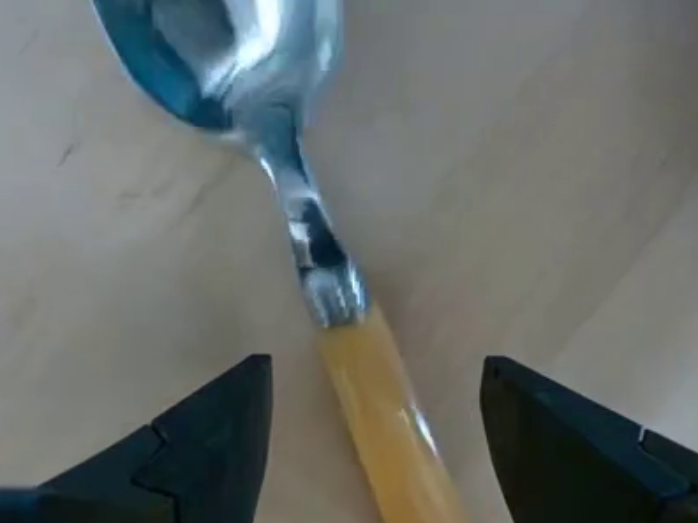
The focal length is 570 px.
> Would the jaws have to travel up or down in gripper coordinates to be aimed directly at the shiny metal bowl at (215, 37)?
up
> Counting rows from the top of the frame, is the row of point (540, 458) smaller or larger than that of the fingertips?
larger
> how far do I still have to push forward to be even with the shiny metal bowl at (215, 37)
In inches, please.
0.5
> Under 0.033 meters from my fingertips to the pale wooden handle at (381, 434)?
yes
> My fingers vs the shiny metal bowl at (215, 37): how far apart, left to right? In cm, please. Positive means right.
-2.9
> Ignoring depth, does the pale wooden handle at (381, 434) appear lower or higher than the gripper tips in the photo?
lower
